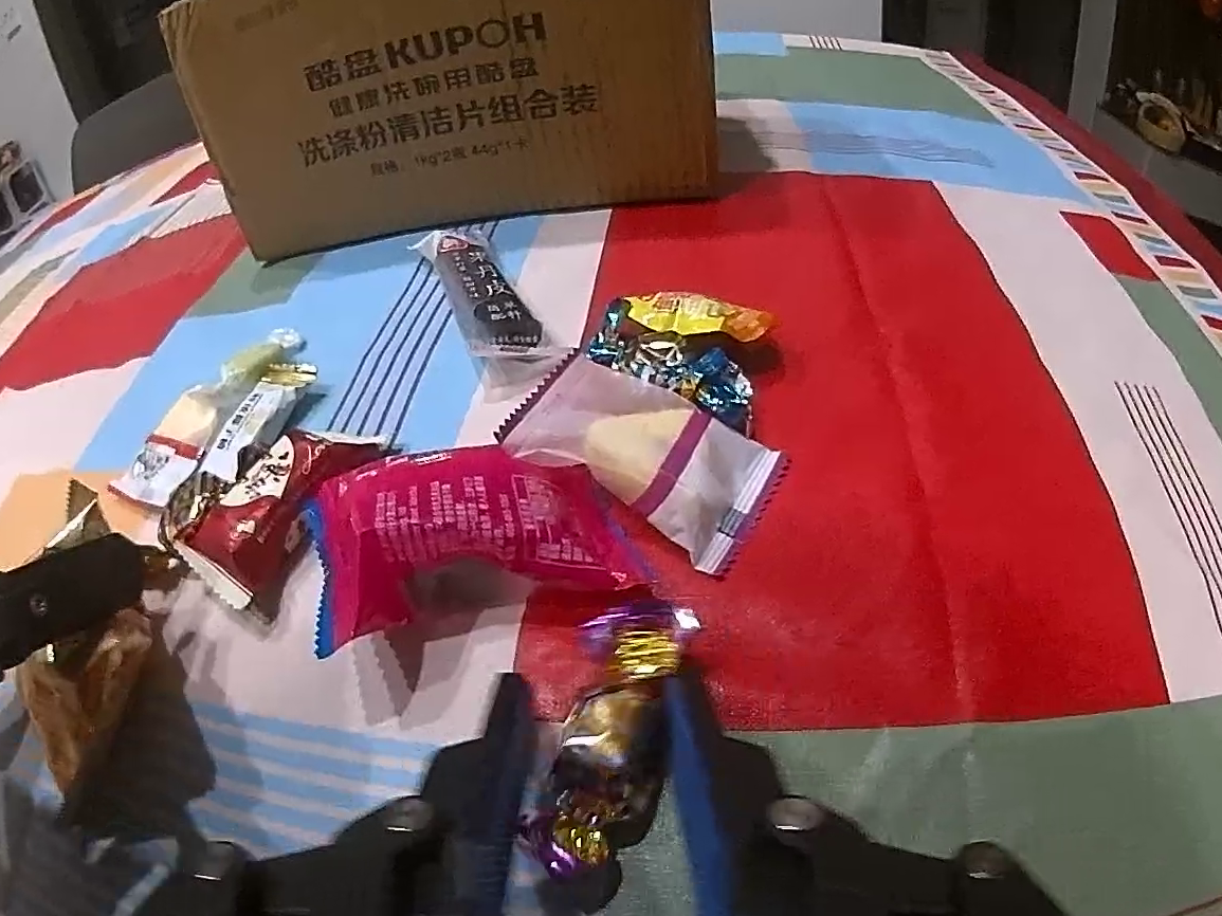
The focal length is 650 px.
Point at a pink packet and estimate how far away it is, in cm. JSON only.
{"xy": [391, 518], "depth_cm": 12.9}
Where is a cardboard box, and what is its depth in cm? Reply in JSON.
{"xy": [492, 51], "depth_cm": 20.6}
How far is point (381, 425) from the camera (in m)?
0.20
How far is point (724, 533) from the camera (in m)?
0.15
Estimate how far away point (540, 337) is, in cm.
20.2
